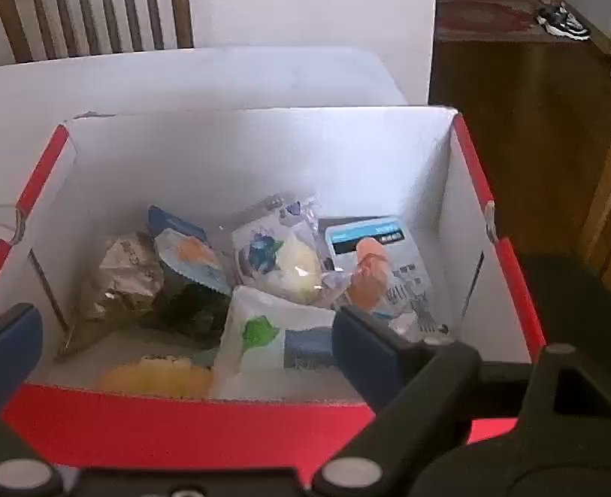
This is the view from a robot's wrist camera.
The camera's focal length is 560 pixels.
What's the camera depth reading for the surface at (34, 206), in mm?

310 mm

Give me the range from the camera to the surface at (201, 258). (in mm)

354 mm

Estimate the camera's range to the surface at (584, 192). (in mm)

1662 mm

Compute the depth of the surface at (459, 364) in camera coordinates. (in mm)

93 mm

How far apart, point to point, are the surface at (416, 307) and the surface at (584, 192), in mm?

1540 mm

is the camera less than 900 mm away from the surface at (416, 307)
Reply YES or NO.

YES

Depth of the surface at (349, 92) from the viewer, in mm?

595 mm

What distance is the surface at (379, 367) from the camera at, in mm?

111 mm

